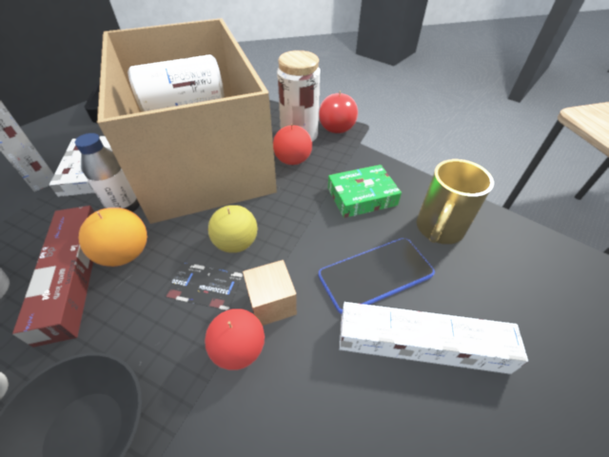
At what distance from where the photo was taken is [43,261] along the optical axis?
410 millimetres

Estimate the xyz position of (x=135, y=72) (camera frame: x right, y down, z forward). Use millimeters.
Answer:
(-233, -214, 457)

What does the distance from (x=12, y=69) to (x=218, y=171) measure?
135.7 centimetres

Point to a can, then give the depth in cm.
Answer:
(176, 83), 46.9 cm

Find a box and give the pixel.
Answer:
(363, 190)

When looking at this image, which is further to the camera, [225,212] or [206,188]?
[206,188]

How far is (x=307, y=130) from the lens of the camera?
609mm

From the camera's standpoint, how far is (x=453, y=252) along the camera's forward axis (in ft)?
1.53

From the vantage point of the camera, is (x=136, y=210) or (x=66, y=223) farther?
(x=136, y=210)

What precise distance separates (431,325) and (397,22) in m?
2.37

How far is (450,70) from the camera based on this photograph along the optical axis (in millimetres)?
2312

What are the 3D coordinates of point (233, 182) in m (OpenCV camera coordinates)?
(-0.107, -0.070, 0.501)

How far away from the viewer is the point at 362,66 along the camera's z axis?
2.36 m

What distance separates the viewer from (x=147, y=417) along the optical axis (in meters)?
0.33

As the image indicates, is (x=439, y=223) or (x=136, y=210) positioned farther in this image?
(x=136, y=210)

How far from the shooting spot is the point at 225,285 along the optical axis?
43.0 cm

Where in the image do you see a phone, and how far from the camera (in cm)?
(375,274), 43.3 cm

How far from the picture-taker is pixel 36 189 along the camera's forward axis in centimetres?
54.7

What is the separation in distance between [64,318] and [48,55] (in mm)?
1447

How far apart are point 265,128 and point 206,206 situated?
0.15 metres
